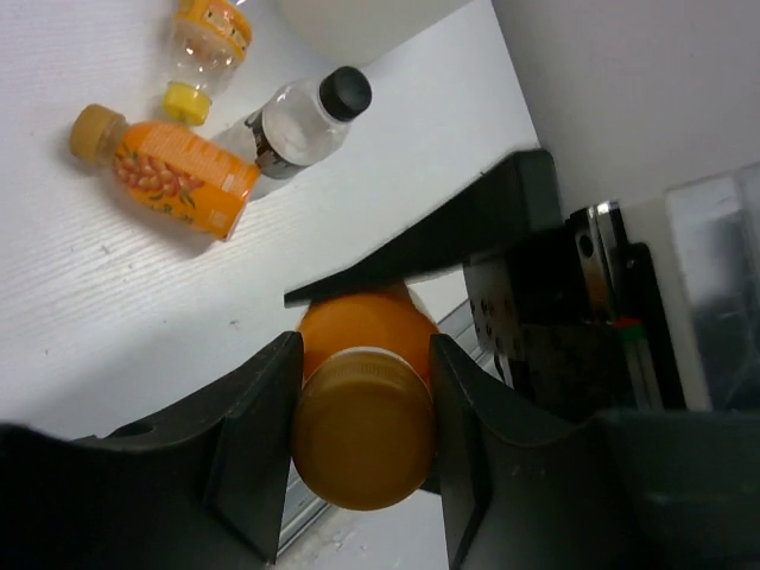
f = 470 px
> Is less or more of the bottle at (172, 171) found on the photo's left half than on its right half?
more
> If a label said the bottle at (172, 171) is longer than the black cap at (344, 89), would the label be inaccurate?
no
> Would choosing the black cap at (344, 89) be an error if the request was for whichever of the black cap at (344, 89) and the bottle at (172, 171) is further left in the image?
yes
> If the arm drove the camera straight at either of the yellow cap at (362, 450) or the bottle at (172, 171) at the same speed, which would leave more time to stop before impact?
the bottle
> Compared with the bottle at (172, 171), does the yellow cap at (362, 450) need the focus ring turned more toward minimum focus?
yes
> Is the arm more likely to bump nearby things while moving the bottle at (172, 171) than while moving the black cap at (344, 89)?
yes
